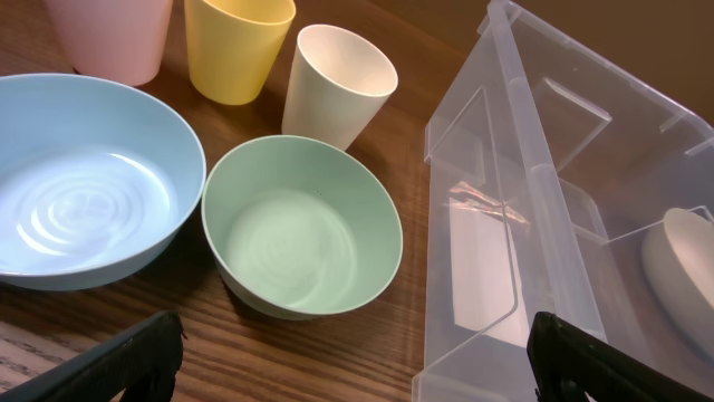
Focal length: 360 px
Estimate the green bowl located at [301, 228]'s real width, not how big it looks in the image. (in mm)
113 mm
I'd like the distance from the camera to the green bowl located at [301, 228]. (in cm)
25.0 cm
